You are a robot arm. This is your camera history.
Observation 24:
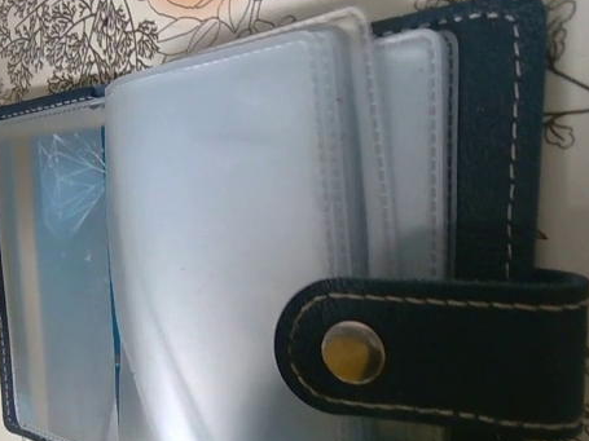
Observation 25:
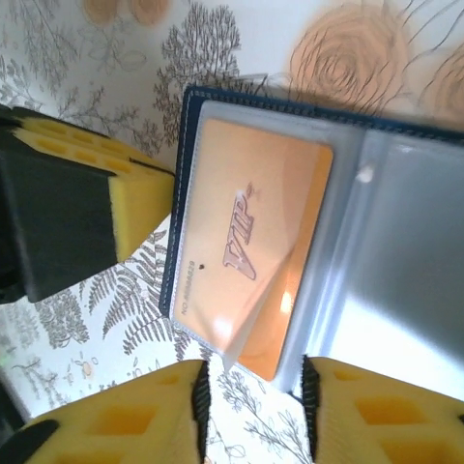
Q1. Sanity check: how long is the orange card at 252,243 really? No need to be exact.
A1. Maybe 87 mm.

